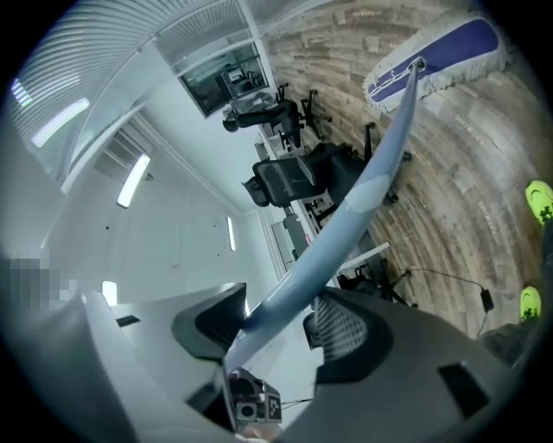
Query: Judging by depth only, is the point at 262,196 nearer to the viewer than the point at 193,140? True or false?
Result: true
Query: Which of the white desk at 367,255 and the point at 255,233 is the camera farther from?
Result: the point at 255,233
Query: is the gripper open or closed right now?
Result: it's closed around a long pole.
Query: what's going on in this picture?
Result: a gripper is holding the handle of a dust mop over a wood-look floor in an office with black chairs and desks.
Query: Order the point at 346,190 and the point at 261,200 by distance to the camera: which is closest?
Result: the point at 346,190
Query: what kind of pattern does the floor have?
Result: wood grain planks
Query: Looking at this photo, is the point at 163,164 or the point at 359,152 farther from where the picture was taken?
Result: the point at 163,164
